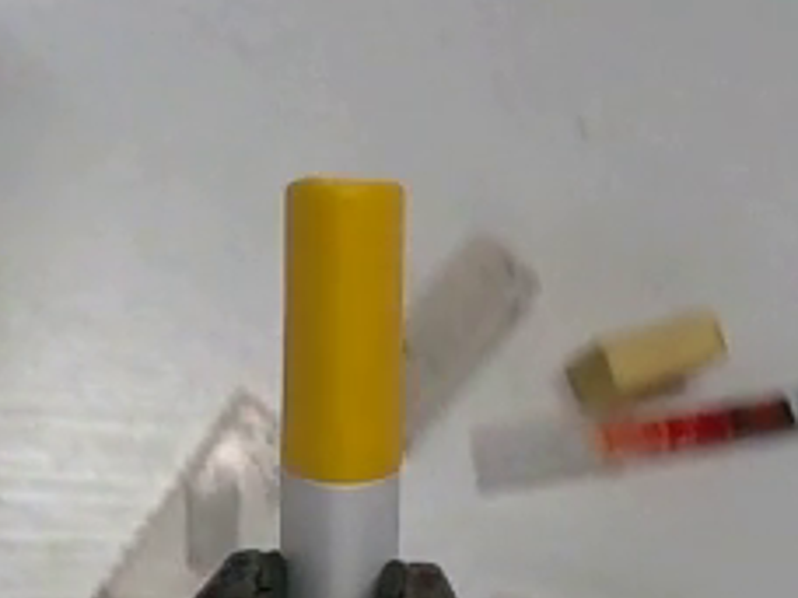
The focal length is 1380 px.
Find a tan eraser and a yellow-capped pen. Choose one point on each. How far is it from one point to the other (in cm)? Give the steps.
Tan eraser: pixel (642, 361), depth ≈ 32.4 cm
Yellow-capped pen: pixel (348, 222), depth ≈ 13.1 cm
Gap in the image plane ≈ 6.4 cm
Depth gap = 32.4 − 13.1 = 19.3 cm
Total distance = √(gap in the image plane² + depth gap²) = √(6.4² + 19.3²) = 20.3 cm
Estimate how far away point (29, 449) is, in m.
0.300
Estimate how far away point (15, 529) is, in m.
0.295
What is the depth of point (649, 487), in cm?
34.1
